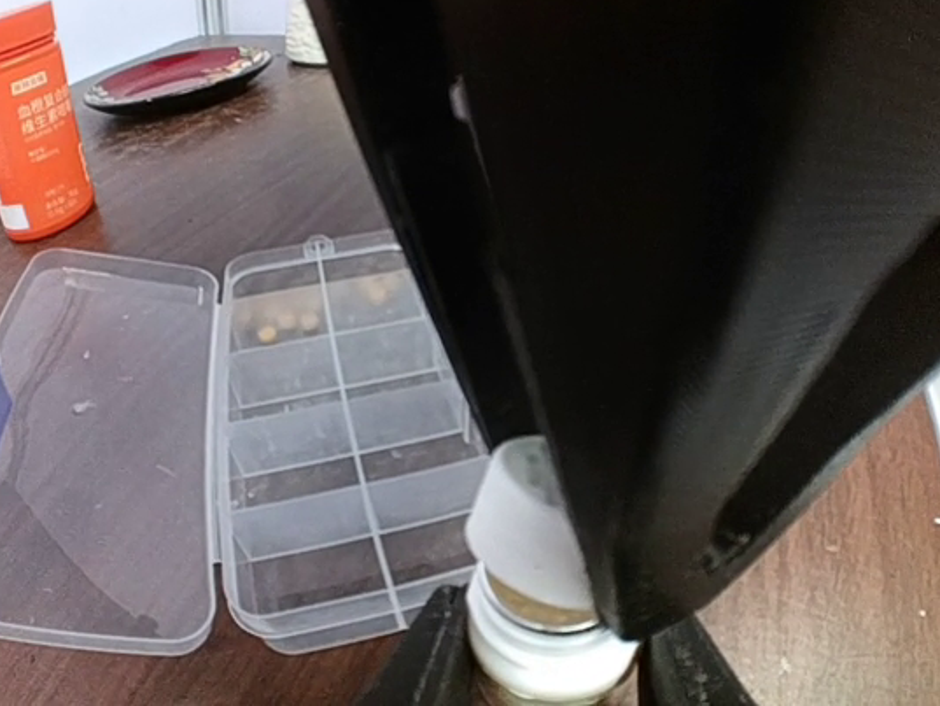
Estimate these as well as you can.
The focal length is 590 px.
> Could you estimate how far the orange bottle is from the fingertips of the gripper in cm? Round it. Use a full sentence.
The Euclidean distance from the gripper fingertips to the orange bottle is 28 centimetres.
